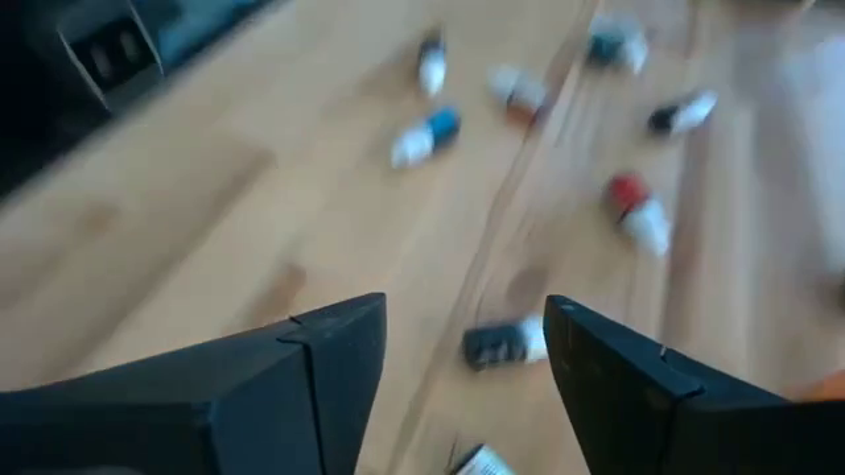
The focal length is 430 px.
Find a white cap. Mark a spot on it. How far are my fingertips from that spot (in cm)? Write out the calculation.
Where the fingertips would meet: at (473, 311), depth ≈ 10.9 cm
White cap: at (647, 224), depth ≈ 22.3 cm
Forward = object depth − fingertip depth = 22.3 − 10.9 = 11.4 cm
Right of the fingertips ≈ 10.2 cm
Down from the fingertips ≈ -2.5 cm
Distance = √(forward² + right² + down²) = √(11.4² + 10.2² + (-2.5)²) = 15.5 cm
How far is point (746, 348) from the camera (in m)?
0.20
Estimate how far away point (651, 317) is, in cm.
21.0
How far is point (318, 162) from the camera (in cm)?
24.5
